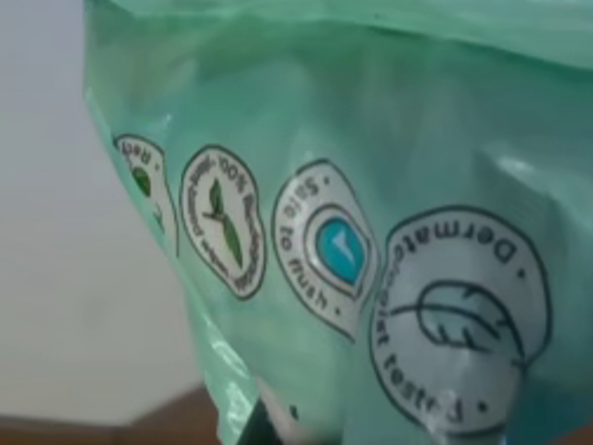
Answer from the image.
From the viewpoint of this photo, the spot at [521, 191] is 0.066 m away.
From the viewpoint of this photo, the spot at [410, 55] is 0.076 m away.
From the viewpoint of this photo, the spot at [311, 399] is 0.075 m away.
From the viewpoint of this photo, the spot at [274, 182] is 0.081 m away.
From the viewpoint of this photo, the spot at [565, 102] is 0.068 m away.
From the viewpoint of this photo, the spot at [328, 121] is 0.078 m away.
